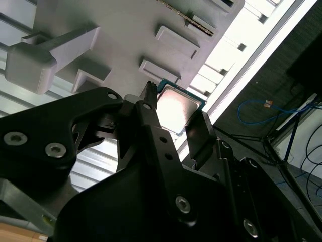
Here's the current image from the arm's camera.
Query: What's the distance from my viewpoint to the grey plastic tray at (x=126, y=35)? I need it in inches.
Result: 10.1 inches from the camera.
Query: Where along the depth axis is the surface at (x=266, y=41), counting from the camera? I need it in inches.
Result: Roughly 10.3 inches from the viewpoint.
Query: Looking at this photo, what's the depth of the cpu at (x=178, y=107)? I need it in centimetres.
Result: That's 15.3 centimetres.
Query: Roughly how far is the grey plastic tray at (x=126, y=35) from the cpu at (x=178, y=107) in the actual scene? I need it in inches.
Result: Estimated: 6.1 inches.
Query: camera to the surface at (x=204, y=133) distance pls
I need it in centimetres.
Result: Close to 13.7 centimetres.
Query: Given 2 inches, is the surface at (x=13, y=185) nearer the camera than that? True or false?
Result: False
